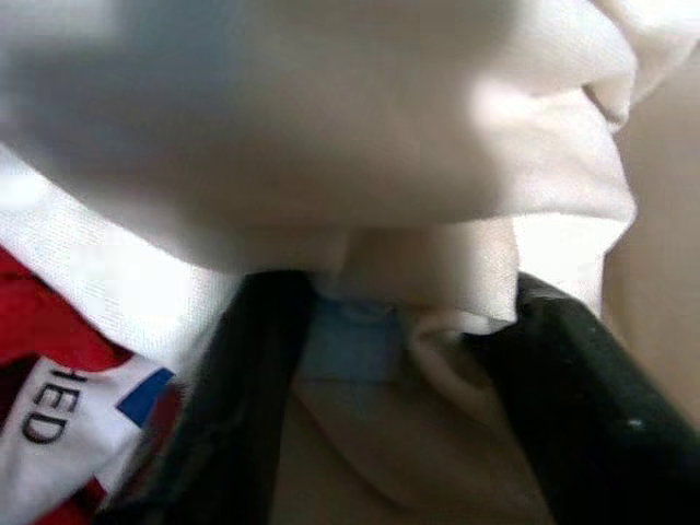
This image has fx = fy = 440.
Of the two, pixel (438,220) and pixel (377,500), which is closest to the camera?
pixel (438,220)
What distance separates pixel (376,328) from the camera (cm)?
9.0
Is pixel (385,251) less than 20 centimeters away from where the picture was taken?
Yes.
Estimate the true distance between pixel (372,356) and pixel (27,216). [cm]
7.3
How far is it from pixel (376,328) over to pixel (385,251) (cm)?
2.2
Depth of pixel (27,216) from the viewer (cm)?
8.5
